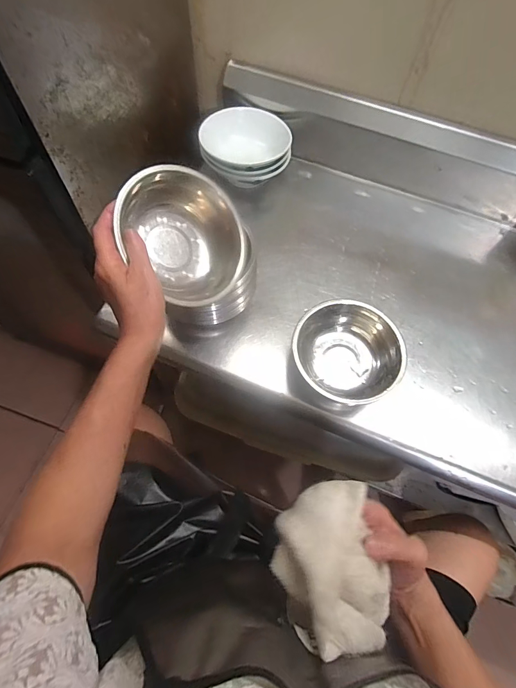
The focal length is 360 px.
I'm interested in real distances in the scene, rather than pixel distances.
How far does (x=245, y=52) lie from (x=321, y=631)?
2.639 feet

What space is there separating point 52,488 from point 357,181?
2.305ft

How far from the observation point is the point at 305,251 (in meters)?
0.623

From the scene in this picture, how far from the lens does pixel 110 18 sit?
458 millimetres

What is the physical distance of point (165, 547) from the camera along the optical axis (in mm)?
502

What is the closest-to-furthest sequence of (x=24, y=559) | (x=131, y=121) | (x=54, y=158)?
1. (x=24, y=559)
2. (x=54, y=158)
3. (x=131, y=121)

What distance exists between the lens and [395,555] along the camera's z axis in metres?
0.304

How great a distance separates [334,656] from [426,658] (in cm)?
12.7

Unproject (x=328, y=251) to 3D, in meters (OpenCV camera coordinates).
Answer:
(0.123, -0.160, 0.631)

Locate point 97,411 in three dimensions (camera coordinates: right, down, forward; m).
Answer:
(-0.142, 0.060, 0.323)

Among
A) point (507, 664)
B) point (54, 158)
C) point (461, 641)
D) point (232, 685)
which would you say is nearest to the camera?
point (232, 685)

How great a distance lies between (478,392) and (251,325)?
13.69 inches

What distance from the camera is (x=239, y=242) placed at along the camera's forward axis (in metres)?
0.438

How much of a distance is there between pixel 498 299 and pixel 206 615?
2.050 feet

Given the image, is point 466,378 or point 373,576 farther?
point 466,378

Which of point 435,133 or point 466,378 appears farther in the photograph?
point 435,133

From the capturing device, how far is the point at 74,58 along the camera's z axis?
42.4 centimetres

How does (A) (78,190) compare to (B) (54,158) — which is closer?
(B) (54,158)

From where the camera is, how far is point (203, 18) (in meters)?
0.619

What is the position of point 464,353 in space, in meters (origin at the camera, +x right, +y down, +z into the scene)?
(0.319, 0.014, 0.562)

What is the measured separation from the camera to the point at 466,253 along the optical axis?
642 millimetres

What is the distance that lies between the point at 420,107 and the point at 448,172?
121 millimetres

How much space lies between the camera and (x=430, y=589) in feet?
1.106
